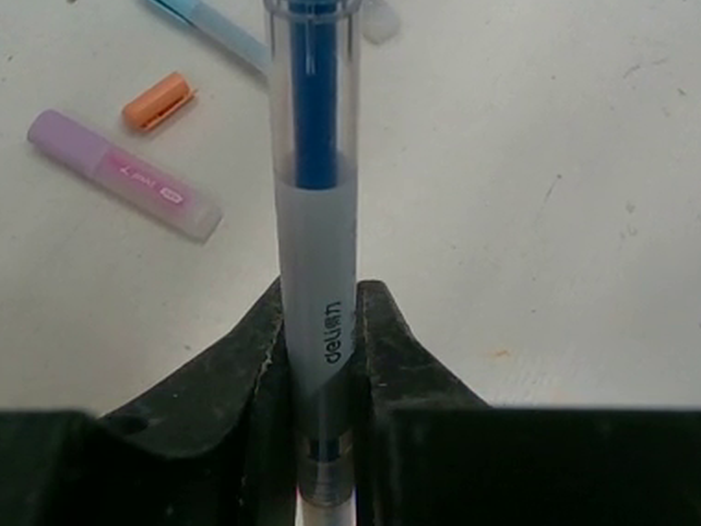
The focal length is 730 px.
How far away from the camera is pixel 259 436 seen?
0.273ft

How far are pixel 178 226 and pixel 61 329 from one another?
0.08 metres

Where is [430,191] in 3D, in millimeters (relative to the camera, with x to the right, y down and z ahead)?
(49, -44, 437)

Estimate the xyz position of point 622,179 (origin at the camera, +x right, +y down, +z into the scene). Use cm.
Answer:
(17.2, -5.3, 45.4)

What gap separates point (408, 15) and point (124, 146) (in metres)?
0.20

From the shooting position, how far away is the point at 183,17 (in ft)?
1.45

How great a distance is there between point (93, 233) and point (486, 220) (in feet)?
0.75

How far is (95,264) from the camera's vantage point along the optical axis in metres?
0.40

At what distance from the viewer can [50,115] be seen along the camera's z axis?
409 mm

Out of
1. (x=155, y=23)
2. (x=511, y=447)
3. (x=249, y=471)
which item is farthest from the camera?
(x=155, y=23)

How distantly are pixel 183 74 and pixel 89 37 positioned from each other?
0.06 metres

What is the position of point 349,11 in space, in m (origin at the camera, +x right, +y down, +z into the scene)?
(0.000, -0.026, 0.072)

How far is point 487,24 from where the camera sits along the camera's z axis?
0.48 meters

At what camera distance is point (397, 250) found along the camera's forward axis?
1.387 feet

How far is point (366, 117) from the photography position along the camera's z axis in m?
0.45

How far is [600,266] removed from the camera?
1.422 ft

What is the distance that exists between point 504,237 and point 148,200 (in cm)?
20.8

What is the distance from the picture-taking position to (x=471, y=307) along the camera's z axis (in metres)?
0.42

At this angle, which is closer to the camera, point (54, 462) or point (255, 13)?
point (54, 462)

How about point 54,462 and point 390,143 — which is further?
point 390,143

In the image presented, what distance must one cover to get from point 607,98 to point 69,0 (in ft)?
1.17

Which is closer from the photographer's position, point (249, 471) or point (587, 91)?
point (249, 471)

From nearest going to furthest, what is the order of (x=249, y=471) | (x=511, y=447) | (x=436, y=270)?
(x=511, y=447) → (x=249, y=471) → (x=436, y=270)
